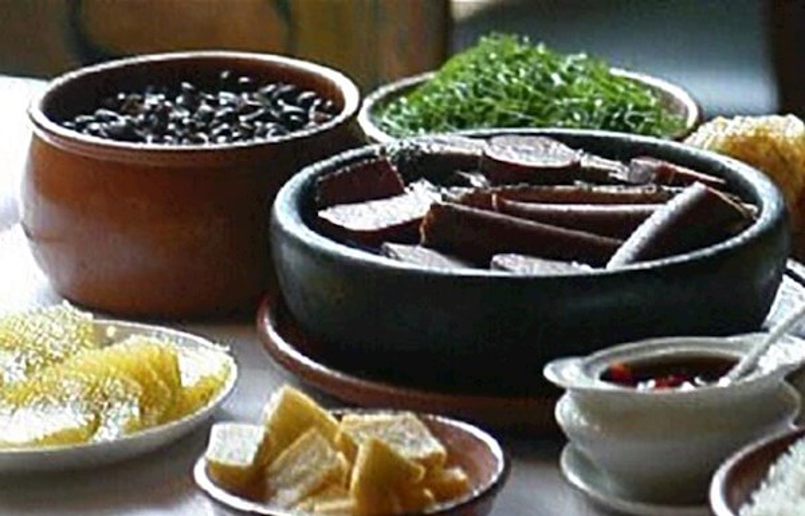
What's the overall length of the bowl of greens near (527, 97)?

0.21 m

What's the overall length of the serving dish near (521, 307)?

0.25 m

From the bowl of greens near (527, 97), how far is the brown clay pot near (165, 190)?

0.34 m

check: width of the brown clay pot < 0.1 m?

no

